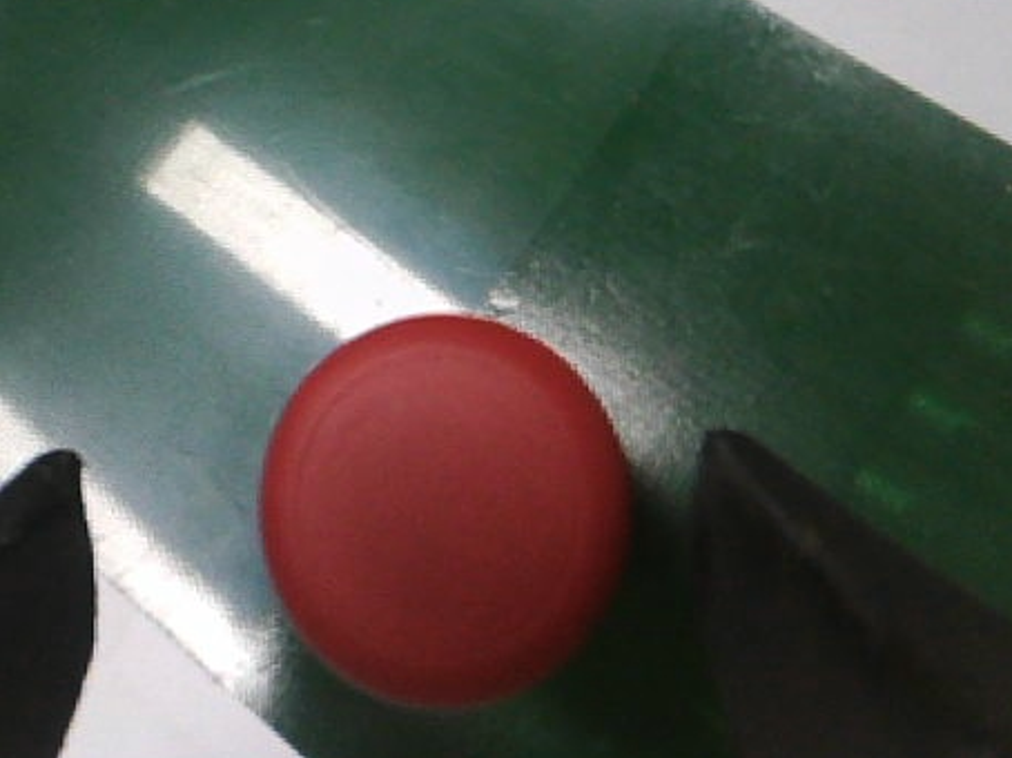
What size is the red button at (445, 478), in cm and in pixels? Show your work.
Real size ≈ 4.4 cm
Edges: (445, 317), (445, 705)
Size in pixels = 705 − 317 = 388 px
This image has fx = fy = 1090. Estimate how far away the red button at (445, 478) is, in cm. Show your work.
Depth = focal length × real size / size in pixels = 1090 × 4.4 / 388 = 12.4 cm
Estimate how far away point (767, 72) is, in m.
0.191
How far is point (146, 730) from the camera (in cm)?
25.4
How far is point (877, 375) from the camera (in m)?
0.176
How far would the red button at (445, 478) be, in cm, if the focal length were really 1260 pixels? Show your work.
Depth = focal length × real size / size in pixels = 1260 × 4.4 / 388 = 14.3 cm
